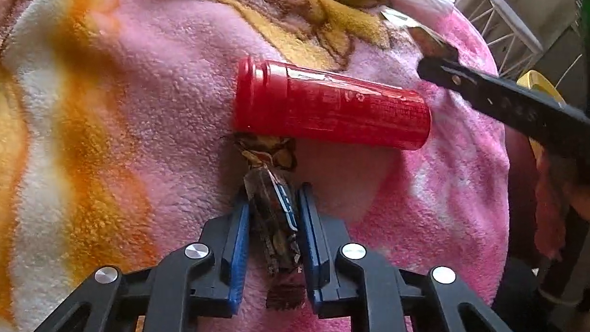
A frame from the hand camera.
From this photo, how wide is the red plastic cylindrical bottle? It's about 29 millimeters across.
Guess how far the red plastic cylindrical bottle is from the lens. It's roughly 112 millimeters from the lens.
